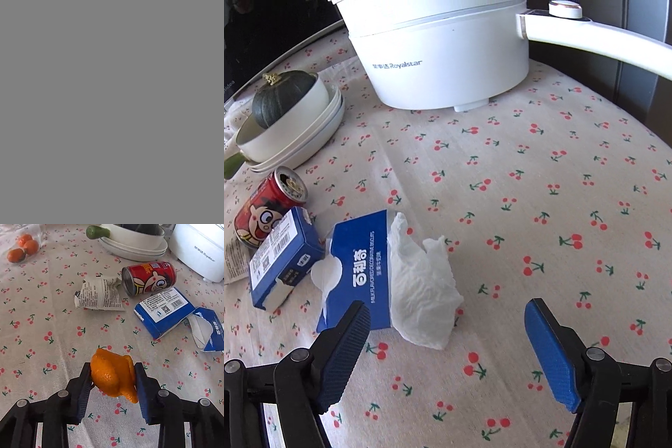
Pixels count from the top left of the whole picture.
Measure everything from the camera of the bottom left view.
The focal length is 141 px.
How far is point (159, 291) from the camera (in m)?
0.256
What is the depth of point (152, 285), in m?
0.213
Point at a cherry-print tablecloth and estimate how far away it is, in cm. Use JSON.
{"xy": [26, 336], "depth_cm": 16.9}
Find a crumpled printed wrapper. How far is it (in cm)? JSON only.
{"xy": [99, 294], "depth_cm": 19.3}
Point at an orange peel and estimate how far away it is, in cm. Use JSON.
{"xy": [111, 375], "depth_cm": 9.4}
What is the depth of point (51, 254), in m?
0.262
